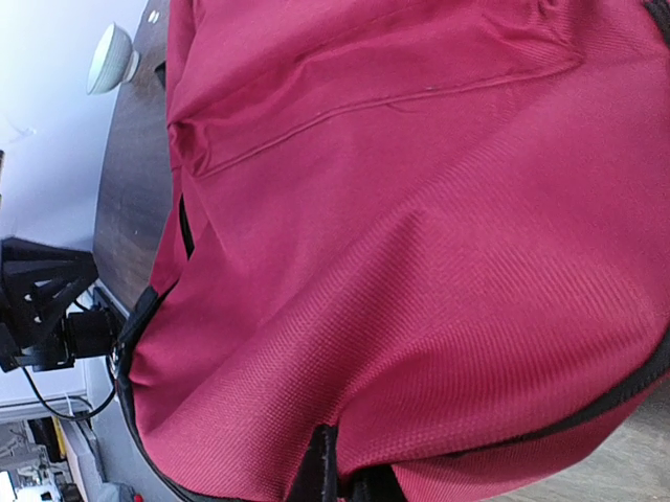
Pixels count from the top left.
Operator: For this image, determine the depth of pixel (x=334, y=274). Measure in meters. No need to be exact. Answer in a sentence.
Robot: Pixel (x=334, y=274) lies at roughly 0.11 meters from the camera.
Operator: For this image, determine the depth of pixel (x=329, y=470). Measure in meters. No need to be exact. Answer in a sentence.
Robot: Pixel (x=329, y=470) lies at roughly 0.07 meters from the camera.
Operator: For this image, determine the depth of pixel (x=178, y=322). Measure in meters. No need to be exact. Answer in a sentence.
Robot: Pixel (x=178, y=322) lies at roughly 0.19 meters from the camera.
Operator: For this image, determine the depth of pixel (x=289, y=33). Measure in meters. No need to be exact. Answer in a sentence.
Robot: Pixel (x=289, y=33) lies at roughly 0.13 meters from the camera.
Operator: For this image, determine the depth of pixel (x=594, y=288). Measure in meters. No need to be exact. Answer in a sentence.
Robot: Pixel (x=594, y=288) lies at roughly 0.08 meters from the camera.
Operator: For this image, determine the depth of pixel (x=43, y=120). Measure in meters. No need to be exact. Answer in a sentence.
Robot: Pixel (x=43, y=120) lies at roughly 0.41 meters from the camera.
